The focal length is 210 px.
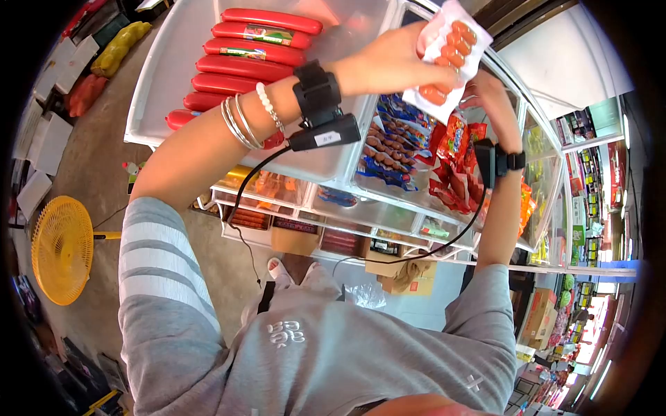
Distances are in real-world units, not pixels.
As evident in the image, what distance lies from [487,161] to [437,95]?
0.133 meters

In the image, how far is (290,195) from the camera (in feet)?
2.483

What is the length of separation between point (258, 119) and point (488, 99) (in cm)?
29.2

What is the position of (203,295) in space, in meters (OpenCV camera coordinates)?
(-0.134, 0.085, 0.184)

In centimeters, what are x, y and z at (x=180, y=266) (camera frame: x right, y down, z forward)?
(-13.4, 4.6, 15.0)

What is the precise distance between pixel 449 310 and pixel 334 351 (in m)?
0.233

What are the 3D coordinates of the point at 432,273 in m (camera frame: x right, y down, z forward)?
(0.659, 0.387, 1.252)

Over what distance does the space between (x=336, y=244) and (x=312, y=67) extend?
0.863 metres

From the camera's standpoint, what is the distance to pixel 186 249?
17.0 cm

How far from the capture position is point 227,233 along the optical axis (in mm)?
896

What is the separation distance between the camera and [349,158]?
0.792ft

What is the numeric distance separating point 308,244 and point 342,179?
0.710 metres

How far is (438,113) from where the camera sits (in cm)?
18.7

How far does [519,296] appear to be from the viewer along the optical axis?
1.123 m

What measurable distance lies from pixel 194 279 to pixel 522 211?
0.663m

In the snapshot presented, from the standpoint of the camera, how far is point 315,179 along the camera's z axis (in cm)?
24.3

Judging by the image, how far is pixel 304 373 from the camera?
0.164 meters

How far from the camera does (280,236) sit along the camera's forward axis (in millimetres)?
884
